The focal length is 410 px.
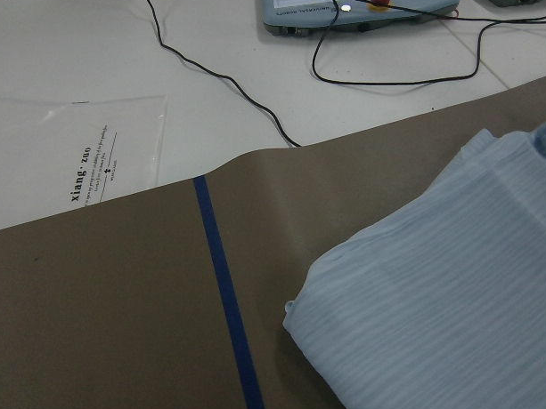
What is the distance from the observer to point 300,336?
23.6 centimetres

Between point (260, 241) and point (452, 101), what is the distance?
1.199 ft

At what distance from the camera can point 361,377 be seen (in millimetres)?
226

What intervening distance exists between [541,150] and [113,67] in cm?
57.5

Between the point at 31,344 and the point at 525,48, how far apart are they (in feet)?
2.229

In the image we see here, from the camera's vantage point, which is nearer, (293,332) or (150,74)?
(293,332)

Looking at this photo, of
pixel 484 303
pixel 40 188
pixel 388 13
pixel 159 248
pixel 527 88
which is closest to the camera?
pixel 484 303

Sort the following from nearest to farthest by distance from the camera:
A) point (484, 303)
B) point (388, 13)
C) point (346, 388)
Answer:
1. point (346, 388)
2. point (484, 303)
3. point (388, 13)

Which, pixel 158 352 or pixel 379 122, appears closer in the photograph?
pixel 158 352

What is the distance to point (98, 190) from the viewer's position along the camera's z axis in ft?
1.582

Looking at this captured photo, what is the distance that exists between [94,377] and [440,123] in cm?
33.5

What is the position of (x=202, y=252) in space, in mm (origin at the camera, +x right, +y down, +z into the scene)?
(-52, 35, 307)

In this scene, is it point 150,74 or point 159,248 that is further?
point 150,74

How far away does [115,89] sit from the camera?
602mm

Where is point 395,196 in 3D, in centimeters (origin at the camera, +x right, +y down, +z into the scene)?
(9.6, -0.7, 32.6)

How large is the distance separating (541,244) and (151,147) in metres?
0.425

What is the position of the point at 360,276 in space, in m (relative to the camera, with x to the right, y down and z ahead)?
(0.055, 0.046, 0.259)

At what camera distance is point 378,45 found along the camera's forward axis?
613 millimetres

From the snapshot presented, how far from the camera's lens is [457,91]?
54.4 centimetres

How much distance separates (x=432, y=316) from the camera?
255mm

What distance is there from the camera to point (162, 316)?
0.919 ft

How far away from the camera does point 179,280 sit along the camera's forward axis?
29.5 cm

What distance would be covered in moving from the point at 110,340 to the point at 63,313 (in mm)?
43
